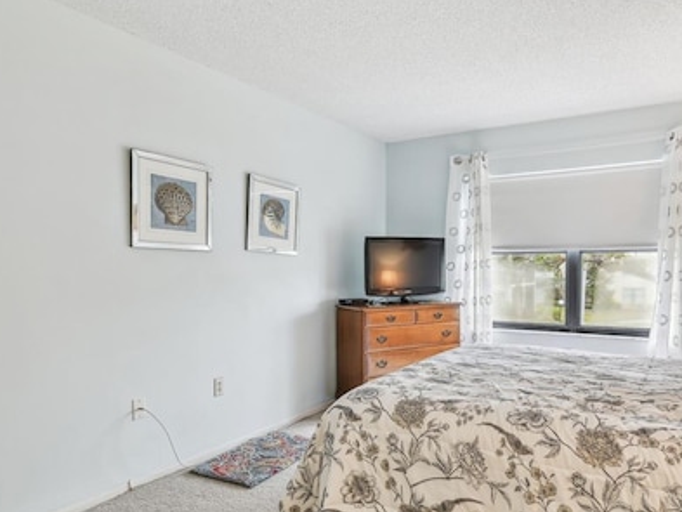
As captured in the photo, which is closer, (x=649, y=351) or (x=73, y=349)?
(x=73, y=349)

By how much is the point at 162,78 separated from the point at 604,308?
145 inches

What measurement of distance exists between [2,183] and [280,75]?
1.69 m

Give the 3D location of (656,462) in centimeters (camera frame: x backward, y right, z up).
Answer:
(-134, 92, -60)

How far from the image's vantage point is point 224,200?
10.9 ft

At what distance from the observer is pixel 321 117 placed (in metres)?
4.16

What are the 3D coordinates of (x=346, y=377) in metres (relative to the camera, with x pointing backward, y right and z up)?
(-4.12, 0.06, -1.01)

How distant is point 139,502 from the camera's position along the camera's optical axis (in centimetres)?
264

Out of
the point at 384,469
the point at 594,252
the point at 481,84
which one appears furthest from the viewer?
the point at 594,252

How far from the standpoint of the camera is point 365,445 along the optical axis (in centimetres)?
183

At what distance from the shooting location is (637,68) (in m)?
2.92

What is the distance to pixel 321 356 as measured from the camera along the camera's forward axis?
164 inches

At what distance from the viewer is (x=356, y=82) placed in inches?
132

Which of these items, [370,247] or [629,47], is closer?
[629,47]

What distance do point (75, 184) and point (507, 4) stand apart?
2.29 metres

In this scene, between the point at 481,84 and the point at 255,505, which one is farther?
the point at 481,84

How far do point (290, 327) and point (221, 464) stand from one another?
113cm

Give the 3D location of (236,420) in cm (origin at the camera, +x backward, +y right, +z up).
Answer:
(-340, -68, -111)

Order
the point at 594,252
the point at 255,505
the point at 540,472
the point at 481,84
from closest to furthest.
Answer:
the point at 540,472, the point at 255,505, the point at 481,84, the point at 594,252

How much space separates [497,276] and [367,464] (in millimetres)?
3022

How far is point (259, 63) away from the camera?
3.11m

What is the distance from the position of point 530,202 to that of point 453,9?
2.32 metres

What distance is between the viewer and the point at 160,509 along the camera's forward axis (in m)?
2.56
